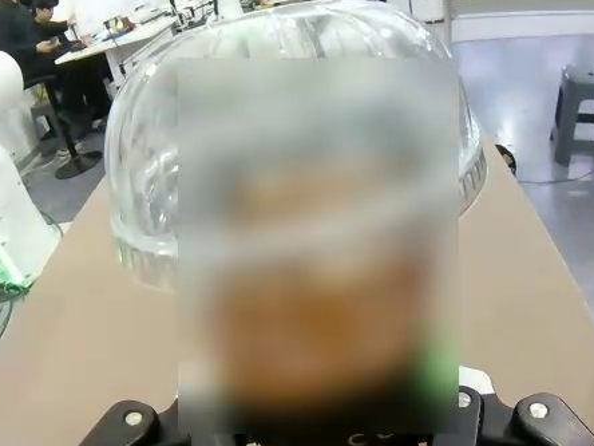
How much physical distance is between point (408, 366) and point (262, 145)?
5.2cm

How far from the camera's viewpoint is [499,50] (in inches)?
140.48

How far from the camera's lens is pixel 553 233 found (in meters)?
1.670

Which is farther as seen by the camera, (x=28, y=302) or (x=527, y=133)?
(x=527, y=133)

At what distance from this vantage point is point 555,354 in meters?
0.325

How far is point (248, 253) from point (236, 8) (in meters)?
2.380

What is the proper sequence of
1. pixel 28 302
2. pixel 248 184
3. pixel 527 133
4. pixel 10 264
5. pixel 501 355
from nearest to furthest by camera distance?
pixel 248 184, pixel 501 355, pixel 28 302, pixel 10 264, pixel 527 133

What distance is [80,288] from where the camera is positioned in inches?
20.54

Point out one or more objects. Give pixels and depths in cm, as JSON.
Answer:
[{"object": "cup", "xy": [296, 257], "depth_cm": 8.1}]

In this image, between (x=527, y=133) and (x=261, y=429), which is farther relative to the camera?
(x=527, y=133)

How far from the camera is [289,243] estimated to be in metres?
0.080

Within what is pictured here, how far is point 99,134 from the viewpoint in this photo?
3.464 meters

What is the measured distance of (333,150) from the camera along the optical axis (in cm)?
7.8

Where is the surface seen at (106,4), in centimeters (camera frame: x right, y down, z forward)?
(-98.6, -108.0, 215.2)

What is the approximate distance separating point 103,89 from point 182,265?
350.1 cm

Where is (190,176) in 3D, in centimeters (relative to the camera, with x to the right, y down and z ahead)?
(-1.8, -0.8, 8.2)

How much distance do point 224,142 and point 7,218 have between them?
2.735ft

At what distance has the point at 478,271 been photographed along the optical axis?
0.419 metres
